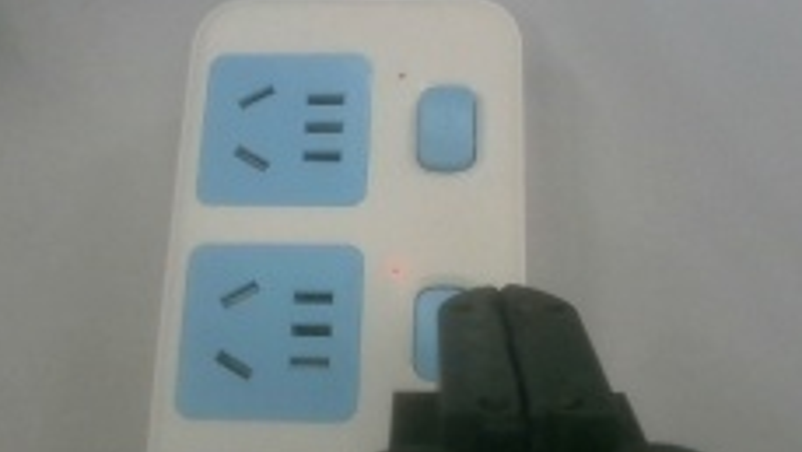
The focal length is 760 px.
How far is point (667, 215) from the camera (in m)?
0.180
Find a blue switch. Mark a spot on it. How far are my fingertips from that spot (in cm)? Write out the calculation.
Where the fingertips would meet: at (493, 342), depth: about 11.2 cm
Blue switch: at (446, 103), depth: about 15.4 cm
Ahead = object depth - fingertip depth = 15.4 - 11.2 = 4.2 cm
Right of the fingertips: about -0.6 cm
Down from the fingertips: about -4.6 cm
Distance = sqrt(ahead^2 + right^2 + down^2) = sqrt(4.2^2 + (-0.6)^2 + (-4.6)^2) = 6.3 cm
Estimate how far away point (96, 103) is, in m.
0.190
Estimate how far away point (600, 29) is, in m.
0.192
